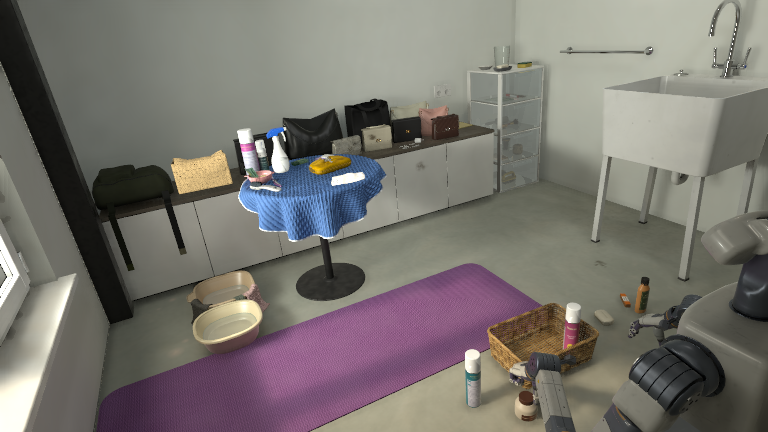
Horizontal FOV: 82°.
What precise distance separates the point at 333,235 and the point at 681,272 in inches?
65.30

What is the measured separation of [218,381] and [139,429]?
0.301 m

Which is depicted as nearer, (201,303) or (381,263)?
(201,303)

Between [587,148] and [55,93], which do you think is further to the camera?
[587,148]

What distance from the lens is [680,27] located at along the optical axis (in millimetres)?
2349

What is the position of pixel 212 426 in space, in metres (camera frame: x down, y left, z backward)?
(0.747, 0.609, -1.561)

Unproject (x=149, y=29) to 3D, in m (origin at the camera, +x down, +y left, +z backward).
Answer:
(-1.000, 1.258, -2.360)

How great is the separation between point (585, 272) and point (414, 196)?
3.822ft

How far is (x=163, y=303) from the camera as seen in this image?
7.723ft

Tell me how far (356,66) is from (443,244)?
1316mm

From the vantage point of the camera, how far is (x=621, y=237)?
8.349 feet

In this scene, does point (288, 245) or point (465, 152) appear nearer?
point (288, 245)

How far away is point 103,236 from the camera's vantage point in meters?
2.101

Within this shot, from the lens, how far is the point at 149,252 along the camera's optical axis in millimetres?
2313

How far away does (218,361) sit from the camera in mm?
1876

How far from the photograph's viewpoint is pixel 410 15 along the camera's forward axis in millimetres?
2987

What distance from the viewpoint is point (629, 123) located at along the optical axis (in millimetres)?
2112

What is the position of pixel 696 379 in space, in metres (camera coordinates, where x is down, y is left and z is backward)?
(0.300, -0.573, -0.806)

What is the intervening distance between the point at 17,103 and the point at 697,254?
3.233 m

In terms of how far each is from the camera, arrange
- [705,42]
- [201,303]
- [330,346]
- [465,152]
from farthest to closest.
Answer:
1. [465,152]
2. [705,42]
3. [201,303]
4. [330,346]

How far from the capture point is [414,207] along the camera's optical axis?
2984 millimetres

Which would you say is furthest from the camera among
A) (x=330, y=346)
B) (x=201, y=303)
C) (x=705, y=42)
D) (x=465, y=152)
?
(x=465, y=152)

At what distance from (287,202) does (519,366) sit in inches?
43.31
